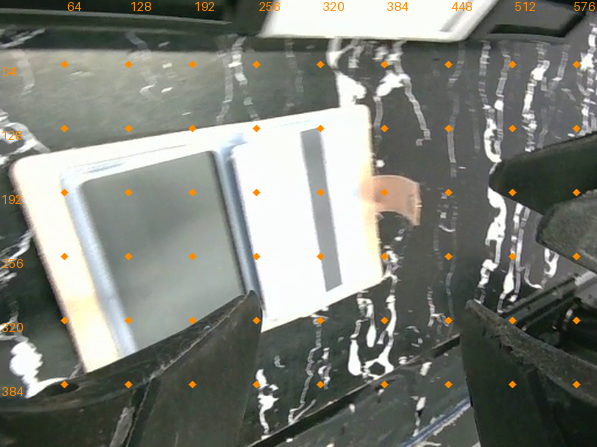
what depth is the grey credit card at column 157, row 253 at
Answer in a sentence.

The grey credit card at column 157, row 253 sits about 181 mm away.

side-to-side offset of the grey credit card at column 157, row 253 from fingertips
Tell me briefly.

Maybe 80 mm left.

